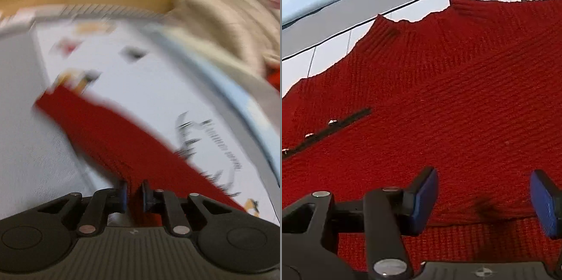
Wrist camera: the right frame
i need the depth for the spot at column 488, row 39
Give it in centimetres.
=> Looks like 29.0 centimetres.
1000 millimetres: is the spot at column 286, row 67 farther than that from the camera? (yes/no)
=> no
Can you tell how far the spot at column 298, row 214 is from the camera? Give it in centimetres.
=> About 8.8 centimetres from the camera.
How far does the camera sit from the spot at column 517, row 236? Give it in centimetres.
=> Roughly 20.4 centimetres.
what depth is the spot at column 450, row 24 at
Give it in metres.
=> Estimated at 0.328 metres.
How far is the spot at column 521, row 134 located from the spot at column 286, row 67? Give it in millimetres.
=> Roughly 400 millimetres in a straight line.
